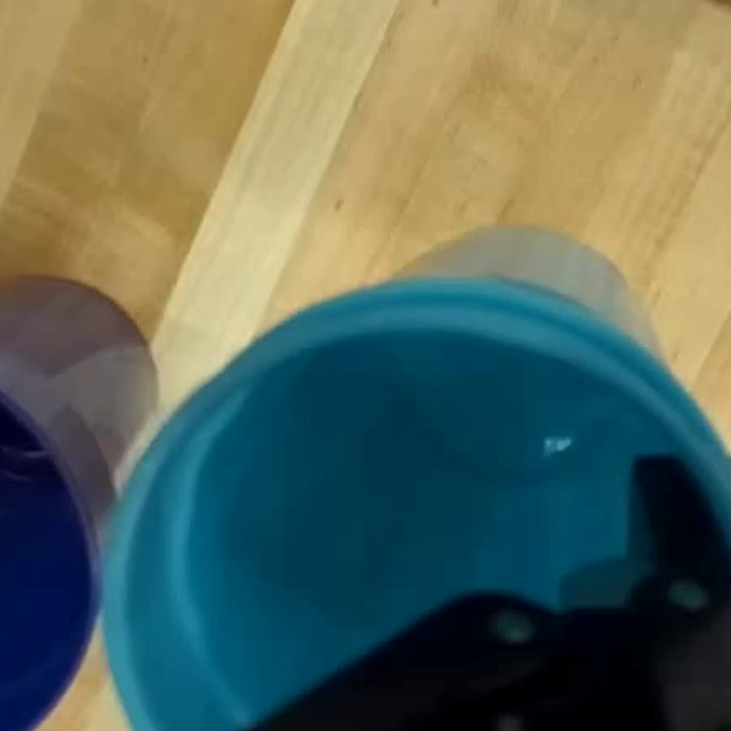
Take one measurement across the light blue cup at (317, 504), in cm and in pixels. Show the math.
Actual size: about 7.3 cm
Edges: (109, 557), (698, 409)
Size in pixels = sqrt((698 - 109)^2 + (557 - 409)^2) = 607 px
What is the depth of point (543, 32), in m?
0.35
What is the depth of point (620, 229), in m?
0.37
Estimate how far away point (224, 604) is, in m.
0.17
